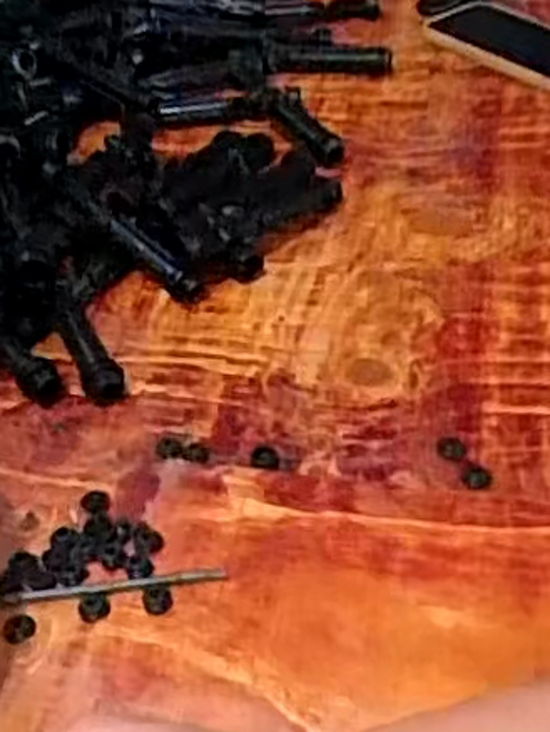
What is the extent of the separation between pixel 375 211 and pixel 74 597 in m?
0.360

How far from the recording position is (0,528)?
53.0 centimetres

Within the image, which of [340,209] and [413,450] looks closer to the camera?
[413,450]

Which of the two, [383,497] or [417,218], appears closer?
[383,497]

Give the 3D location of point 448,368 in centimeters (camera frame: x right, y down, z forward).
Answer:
(10.0, 0.1, 59.6)

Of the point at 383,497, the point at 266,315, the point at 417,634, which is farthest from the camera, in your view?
the point at 266,315

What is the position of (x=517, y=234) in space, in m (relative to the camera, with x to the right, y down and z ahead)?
(0.160, -0.087, 0.684)

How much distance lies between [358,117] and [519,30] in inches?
7.90

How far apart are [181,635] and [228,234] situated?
298 millimetres

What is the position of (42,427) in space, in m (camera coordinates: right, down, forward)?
(-0.136, 0.036, 0.591)

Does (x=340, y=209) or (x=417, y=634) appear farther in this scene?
(x=340, y=209)

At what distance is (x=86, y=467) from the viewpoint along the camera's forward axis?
560mm

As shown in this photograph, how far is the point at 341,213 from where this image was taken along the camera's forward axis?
2.350ft

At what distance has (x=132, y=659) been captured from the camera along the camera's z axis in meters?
0.463

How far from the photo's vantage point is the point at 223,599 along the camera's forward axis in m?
0.484

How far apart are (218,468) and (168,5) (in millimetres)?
538

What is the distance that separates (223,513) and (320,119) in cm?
40.4

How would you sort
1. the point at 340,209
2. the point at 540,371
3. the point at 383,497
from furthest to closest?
1. the point at 340,209
2. the point at 540,371
3. the point at 383,497

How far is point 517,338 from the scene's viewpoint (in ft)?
2.001

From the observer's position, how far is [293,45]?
90.1cm

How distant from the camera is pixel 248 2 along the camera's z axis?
0.963 meters

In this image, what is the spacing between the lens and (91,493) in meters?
0.539

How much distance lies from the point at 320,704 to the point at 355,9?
0.723 m
